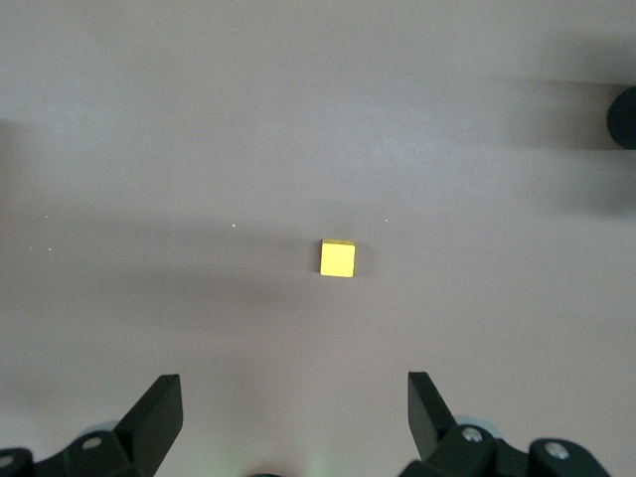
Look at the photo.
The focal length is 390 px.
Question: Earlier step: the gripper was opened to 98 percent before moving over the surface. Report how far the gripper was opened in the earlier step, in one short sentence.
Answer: The gripper was opened to 98 percent.

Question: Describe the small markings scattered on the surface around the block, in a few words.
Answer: Tiny pale specks

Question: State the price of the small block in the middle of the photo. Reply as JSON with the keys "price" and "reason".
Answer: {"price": null, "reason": "The photo can't show what the block cost, so I can't tell."}

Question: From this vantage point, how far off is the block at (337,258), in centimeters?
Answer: 58.5

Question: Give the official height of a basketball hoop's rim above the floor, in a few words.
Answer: 10 feet (about 3.05 metres)

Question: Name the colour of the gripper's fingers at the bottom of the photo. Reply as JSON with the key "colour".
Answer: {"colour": "black"}

